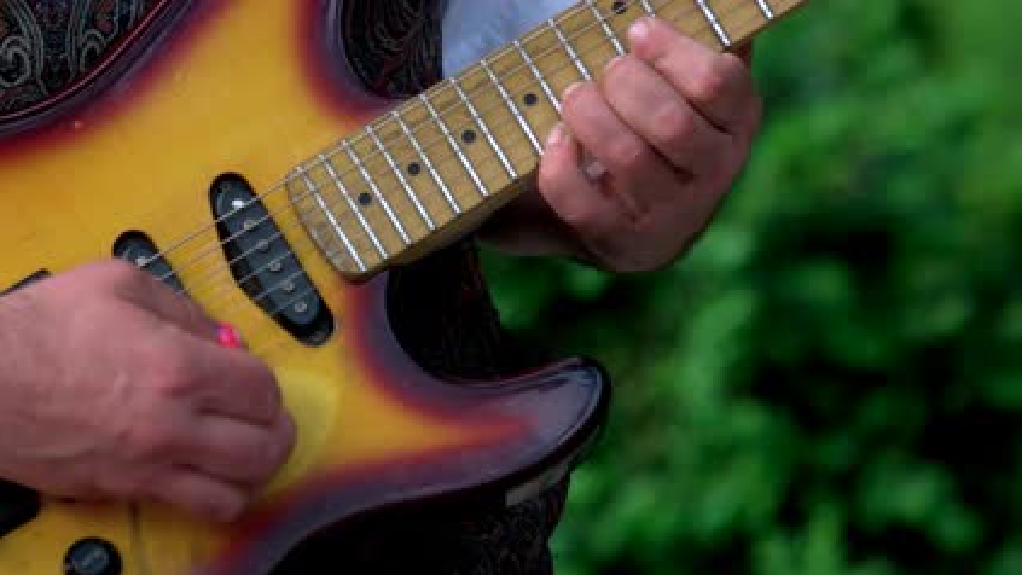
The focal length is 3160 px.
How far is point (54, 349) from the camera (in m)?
1.293
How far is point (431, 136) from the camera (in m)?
1.417
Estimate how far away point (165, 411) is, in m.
1.293
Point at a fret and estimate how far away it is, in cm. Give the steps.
Pixel: (378, 194)
Endpoints: (344, 141), (409, 245)
Apparent span = √((409 - 344)² + (245 - 141)²) = 123 px
True span ≈ 5.5 cm
Depth = focal length × true span / apparent span = 3160 × 5.5 / 123 = 141.3 cm
